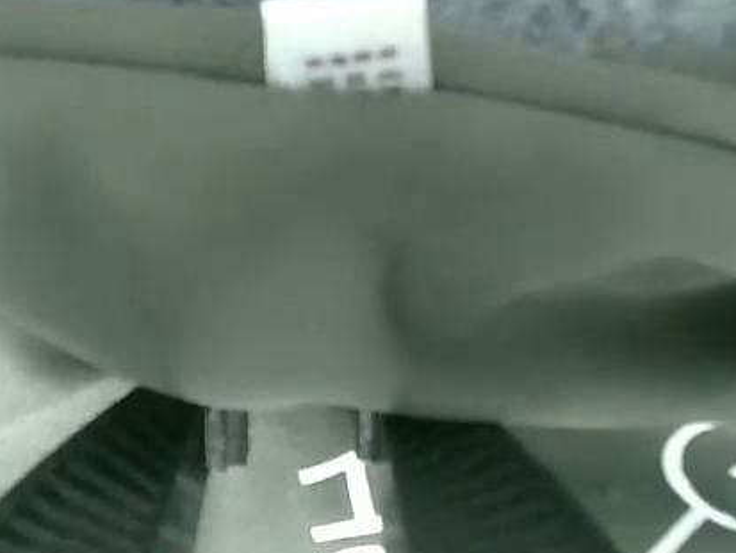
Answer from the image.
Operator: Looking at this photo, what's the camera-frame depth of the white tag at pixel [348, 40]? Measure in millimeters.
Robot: approx. 88 mm
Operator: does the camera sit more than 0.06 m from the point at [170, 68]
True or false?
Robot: true
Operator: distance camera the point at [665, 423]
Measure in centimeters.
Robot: approx. 12.3 cm
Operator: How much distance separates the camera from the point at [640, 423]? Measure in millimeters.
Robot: approx. 122 mm
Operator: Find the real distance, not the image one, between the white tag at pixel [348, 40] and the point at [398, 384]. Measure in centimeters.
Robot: approx. 5.0 cm
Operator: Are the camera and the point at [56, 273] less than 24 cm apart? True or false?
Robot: true
